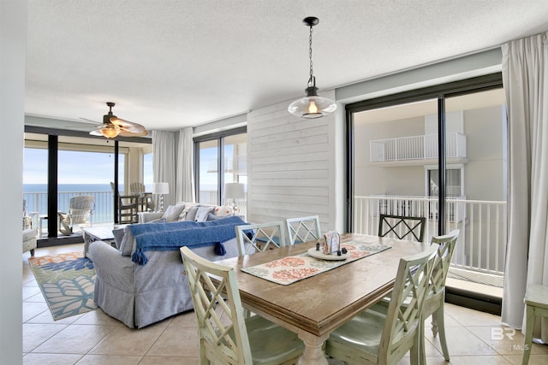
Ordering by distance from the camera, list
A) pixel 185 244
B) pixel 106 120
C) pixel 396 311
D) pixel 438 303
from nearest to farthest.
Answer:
1. pixel 396 311
2. pixel 438 303
3. pixel 185 244
4. pixel 106 120

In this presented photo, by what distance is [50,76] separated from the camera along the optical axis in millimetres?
3443

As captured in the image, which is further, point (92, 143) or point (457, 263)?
point (92, 143)

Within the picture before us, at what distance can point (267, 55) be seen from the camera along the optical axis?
2.87m

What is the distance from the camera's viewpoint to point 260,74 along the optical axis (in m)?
3.39

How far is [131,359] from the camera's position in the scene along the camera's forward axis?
6.93 feet

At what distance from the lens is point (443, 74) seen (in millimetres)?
2990

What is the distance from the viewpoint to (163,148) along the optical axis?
23.2 ft

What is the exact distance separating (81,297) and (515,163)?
15.0 ft

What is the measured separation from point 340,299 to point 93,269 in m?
4.17

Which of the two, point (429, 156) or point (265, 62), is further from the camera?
point (429, 156)

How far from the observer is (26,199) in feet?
19.9

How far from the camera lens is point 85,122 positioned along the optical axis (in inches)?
237

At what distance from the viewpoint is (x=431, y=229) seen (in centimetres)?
514

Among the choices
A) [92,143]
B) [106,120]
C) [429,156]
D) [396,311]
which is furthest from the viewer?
[92,143]

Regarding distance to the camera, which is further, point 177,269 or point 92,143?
point 92,143

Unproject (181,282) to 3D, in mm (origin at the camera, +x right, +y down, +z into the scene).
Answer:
(-896, 975, 2797)

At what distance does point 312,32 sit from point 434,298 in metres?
2.23

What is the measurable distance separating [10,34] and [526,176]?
3.52 m

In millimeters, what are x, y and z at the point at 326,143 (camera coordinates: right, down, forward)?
(719, -538, 3924)

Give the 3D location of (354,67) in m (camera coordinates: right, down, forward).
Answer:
(0.90, -1.27, 3.18)

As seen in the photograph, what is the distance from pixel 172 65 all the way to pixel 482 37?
2956 mm

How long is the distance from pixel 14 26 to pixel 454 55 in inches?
132
